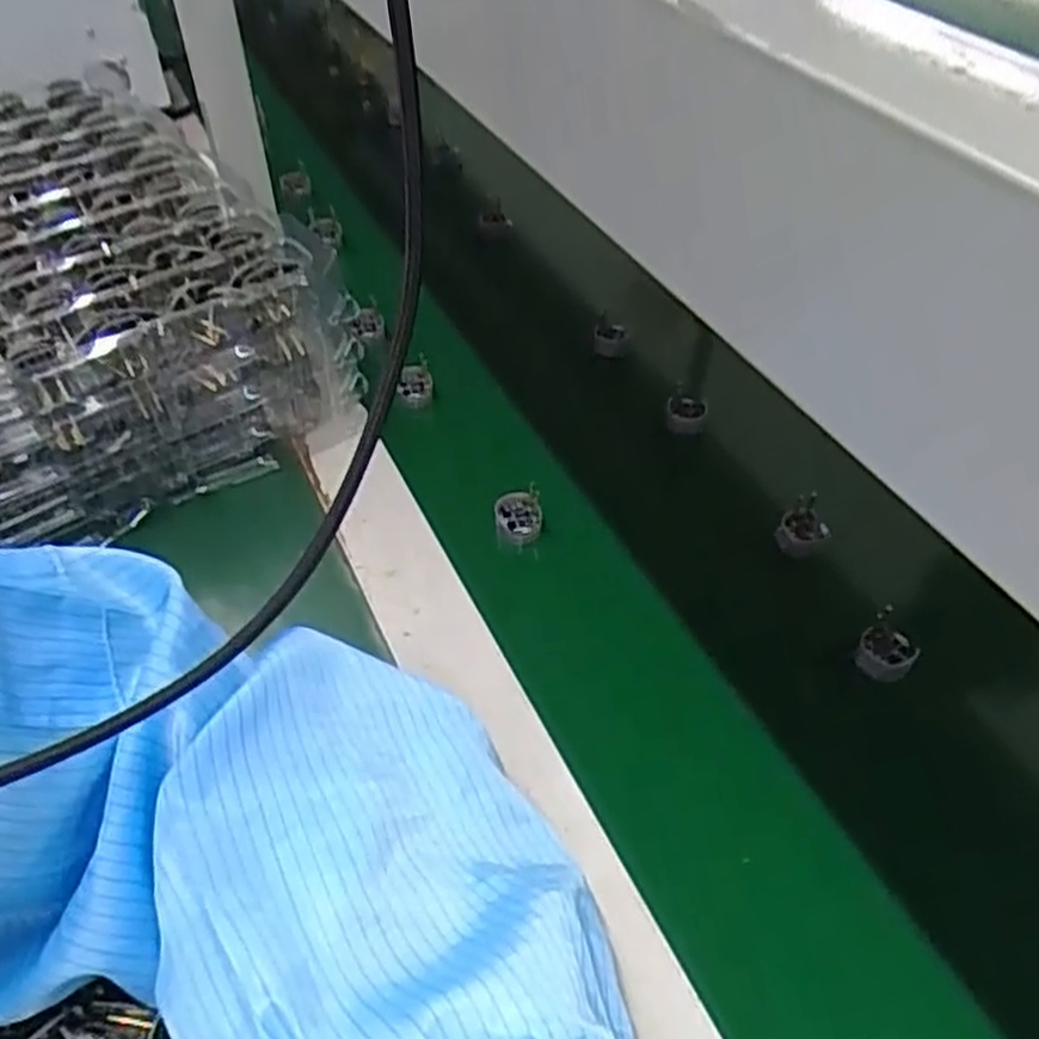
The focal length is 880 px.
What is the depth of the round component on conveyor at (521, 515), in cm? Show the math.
Edge pixels: (520, 490), (520, 547)
Actual size ≈ 3.2 cm
Size in the image = 547 - 490 = 57 px
Depth = focal length * actual size / size in the image = 880 * 3.2 / 57 = 49.4 cm
